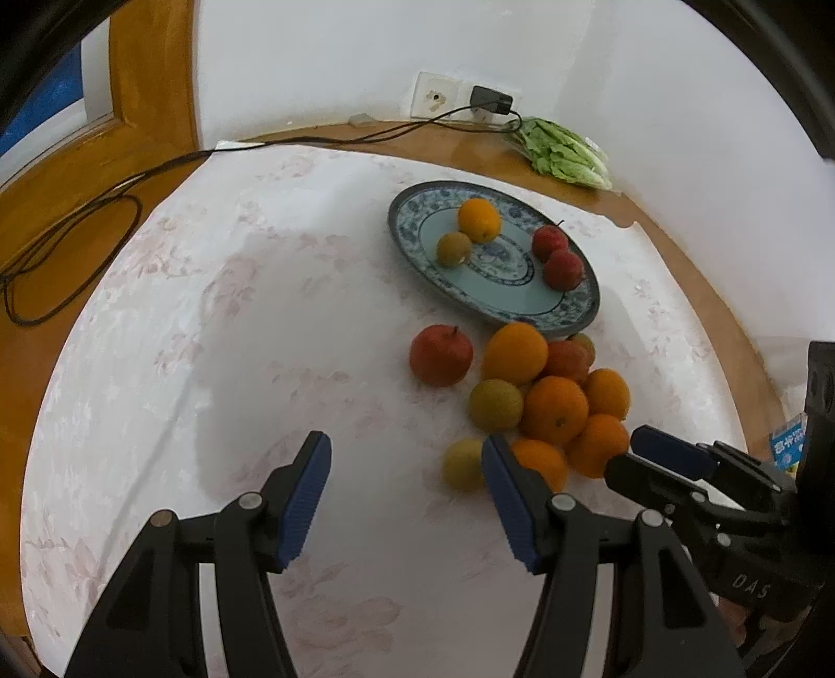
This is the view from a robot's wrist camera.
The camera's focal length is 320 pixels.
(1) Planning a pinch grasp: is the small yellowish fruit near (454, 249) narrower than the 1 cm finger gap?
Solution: Nope
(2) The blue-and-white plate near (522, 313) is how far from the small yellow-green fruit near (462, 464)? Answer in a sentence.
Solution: The straight-line distance between the small yellow-green fruit near (462, 464) and the blue-and-white plate near (522, 313) is 11.8 cm.
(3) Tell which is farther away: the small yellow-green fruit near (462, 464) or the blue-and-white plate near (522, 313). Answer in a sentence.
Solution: Measured from the camera, the farther of the small yellow-green fruit near (462, 464) and the blue-and-white plate near (522, 313) is the blue-and-white plate.
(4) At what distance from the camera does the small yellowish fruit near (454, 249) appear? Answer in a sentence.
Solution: From the viewpoint of this photo, the small yellowish fruit near (454, 249) is 19.8 cm away.
